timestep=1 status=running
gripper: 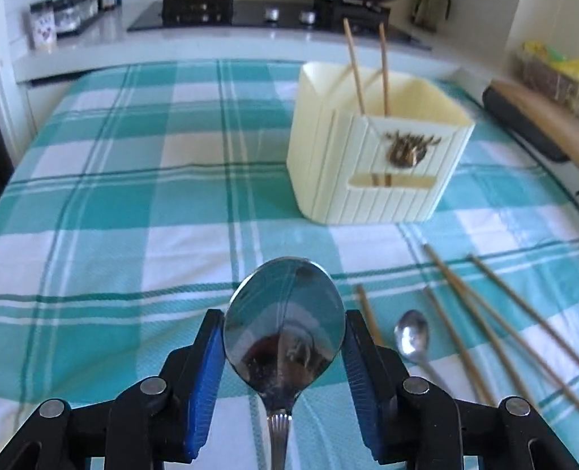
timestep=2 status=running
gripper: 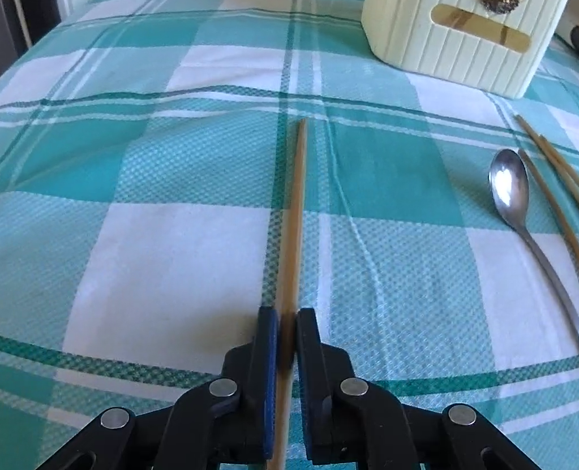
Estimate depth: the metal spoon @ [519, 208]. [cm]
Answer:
16.5
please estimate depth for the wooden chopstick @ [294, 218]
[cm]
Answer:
15.6
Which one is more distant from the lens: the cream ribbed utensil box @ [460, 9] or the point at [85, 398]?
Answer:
cream ribbed utensil box @ [460, 9]
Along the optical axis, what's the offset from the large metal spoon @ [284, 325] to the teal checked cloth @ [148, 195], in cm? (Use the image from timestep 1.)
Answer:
23.8
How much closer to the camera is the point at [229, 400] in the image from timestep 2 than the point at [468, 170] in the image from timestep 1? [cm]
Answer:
40.3
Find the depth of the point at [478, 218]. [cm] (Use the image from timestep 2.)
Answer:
17.0
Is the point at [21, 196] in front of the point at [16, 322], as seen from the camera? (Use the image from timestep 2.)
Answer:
No.
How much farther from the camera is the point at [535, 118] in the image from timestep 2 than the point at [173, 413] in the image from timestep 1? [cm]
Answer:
18.1
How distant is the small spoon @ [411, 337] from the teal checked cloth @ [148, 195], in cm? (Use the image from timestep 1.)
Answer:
28.9
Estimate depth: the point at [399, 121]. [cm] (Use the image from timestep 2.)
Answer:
21.1
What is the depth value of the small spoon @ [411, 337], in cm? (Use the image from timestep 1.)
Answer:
25.5
